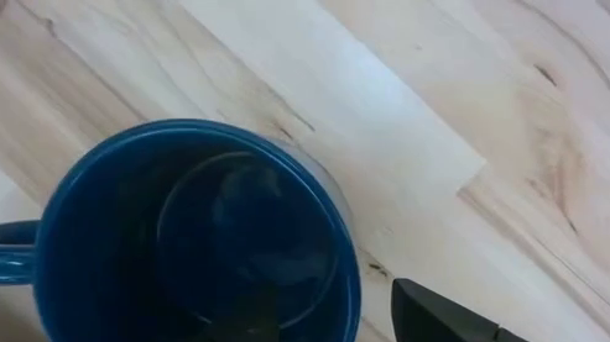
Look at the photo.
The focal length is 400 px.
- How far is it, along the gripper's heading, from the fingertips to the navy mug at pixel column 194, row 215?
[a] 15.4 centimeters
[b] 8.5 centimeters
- b
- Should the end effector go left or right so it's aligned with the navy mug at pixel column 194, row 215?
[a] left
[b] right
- a
